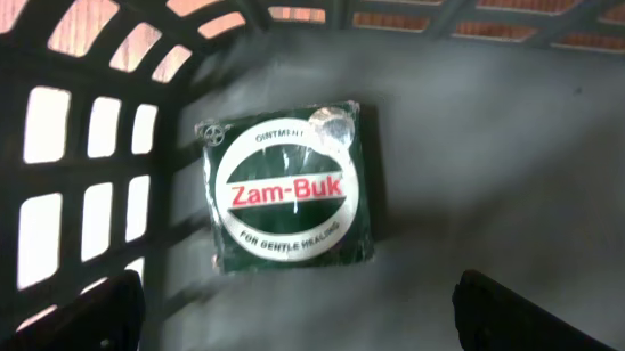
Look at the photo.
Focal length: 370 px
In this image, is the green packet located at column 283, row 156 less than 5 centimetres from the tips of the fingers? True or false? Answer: false
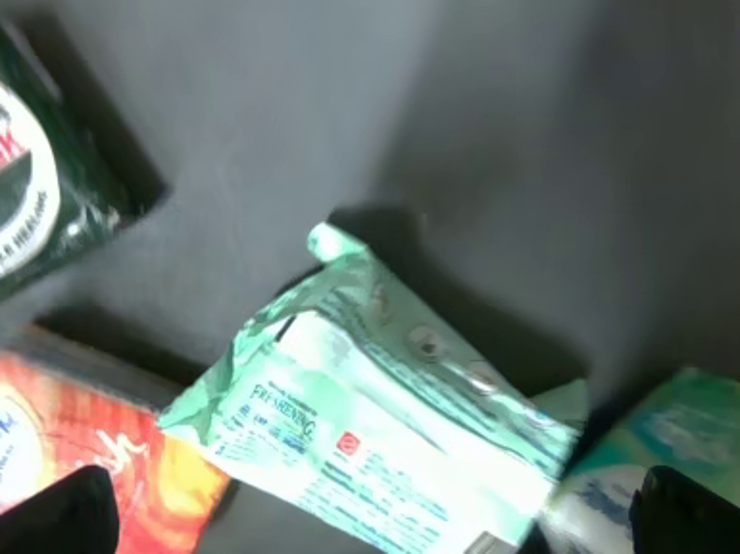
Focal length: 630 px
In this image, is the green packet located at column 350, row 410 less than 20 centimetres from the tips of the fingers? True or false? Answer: true
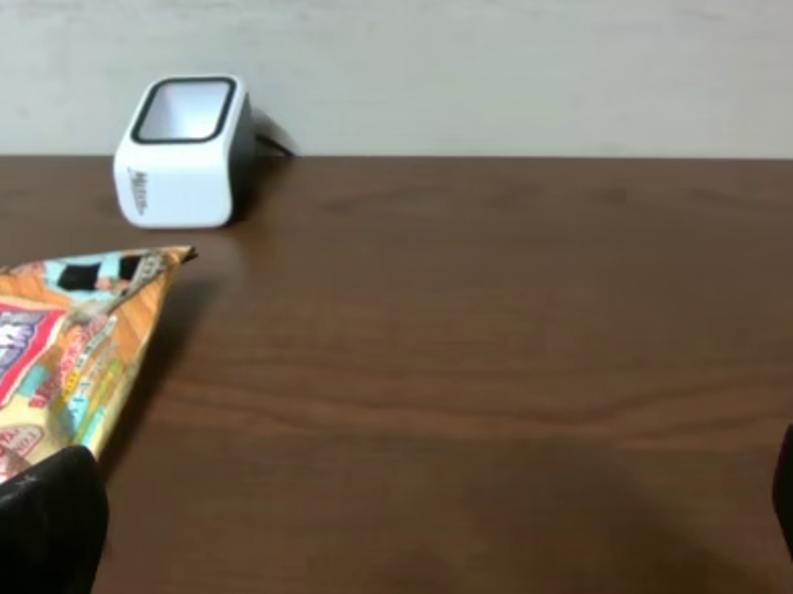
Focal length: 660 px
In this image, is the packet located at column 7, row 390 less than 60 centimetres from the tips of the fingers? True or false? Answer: true
